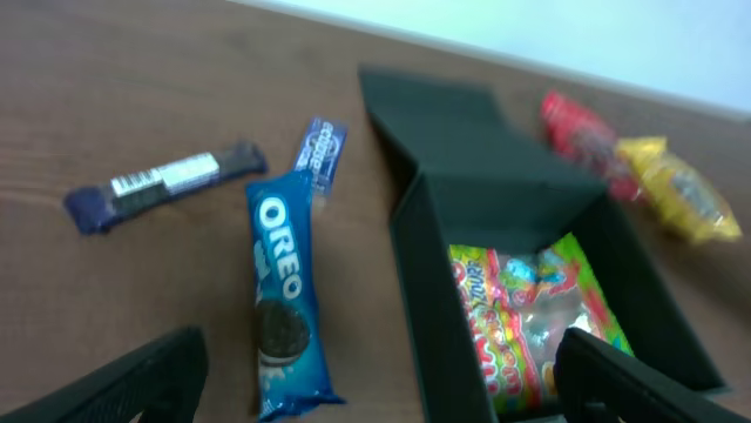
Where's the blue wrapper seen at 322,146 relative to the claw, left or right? Pretty sure it's left.
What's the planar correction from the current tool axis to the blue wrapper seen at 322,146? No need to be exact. Move 5 centimeters left and 3 centimeters down.
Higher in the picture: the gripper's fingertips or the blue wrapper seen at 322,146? In the picture, the blue wrapper seen at 322,146 appears higher than the gripper's fingertips.
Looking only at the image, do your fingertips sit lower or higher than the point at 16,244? In the image, the fingertips appear lower than the point at 16,244.
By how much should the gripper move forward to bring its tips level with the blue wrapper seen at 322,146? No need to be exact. About 28 centimeters.
